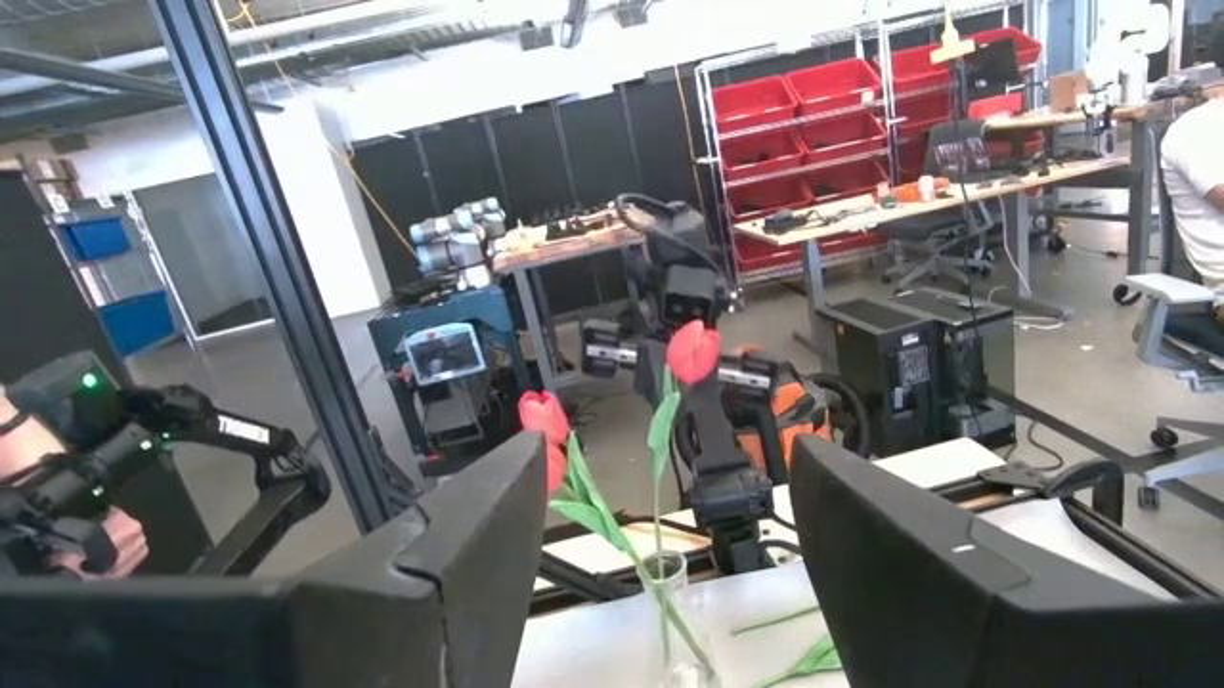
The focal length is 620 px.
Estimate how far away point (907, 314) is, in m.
2.245
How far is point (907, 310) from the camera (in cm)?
228.8
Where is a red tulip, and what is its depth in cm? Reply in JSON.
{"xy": [695, 344], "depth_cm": 47.9}
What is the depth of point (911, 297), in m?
2.418
